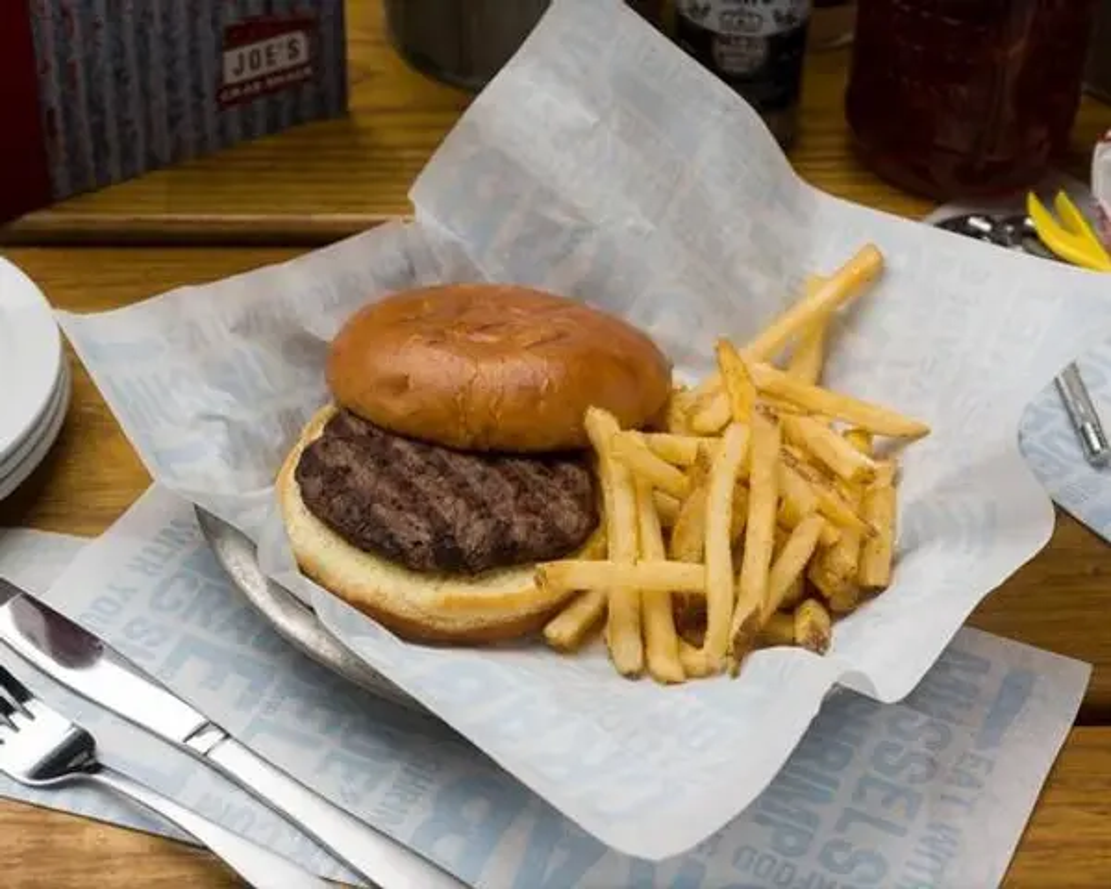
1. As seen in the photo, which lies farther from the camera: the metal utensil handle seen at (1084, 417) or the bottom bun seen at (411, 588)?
The metal utensil handle is the more distant one.
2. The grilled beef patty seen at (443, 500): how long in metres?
It's about 0.094 meters long.
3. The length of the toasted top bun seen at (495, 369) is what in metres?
Roughly 0.111 meters.
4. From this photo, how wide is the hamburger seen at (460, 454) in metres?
I'd put it at 0.120 meters.
